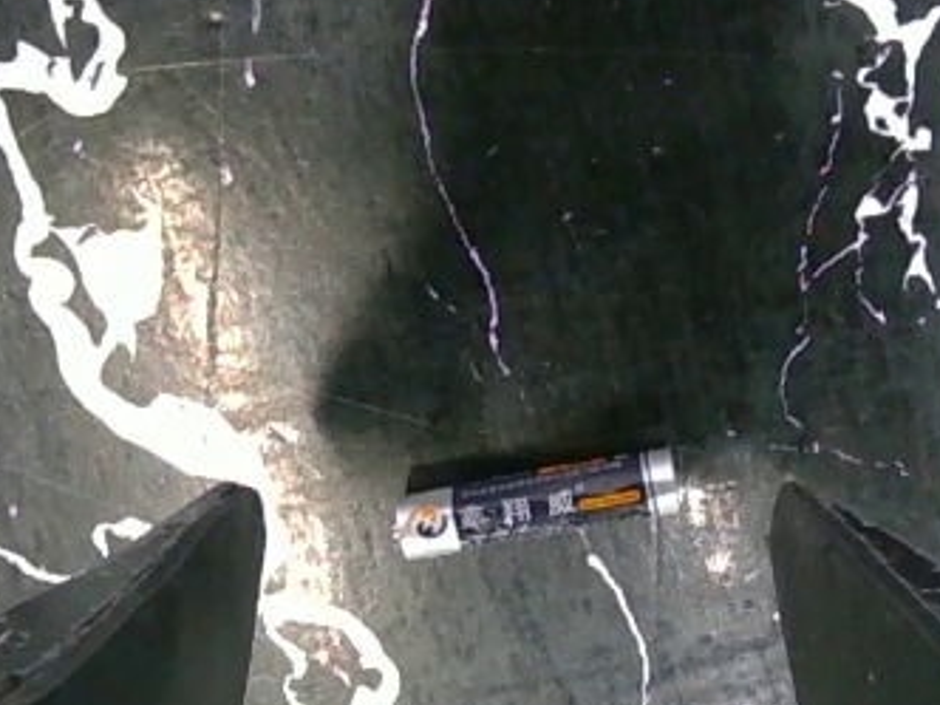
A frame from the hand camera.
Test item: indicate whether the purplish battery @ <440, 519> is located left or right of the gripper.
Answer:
left
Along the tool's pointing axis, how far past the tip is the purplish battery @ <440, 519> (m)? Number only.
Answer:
0.009
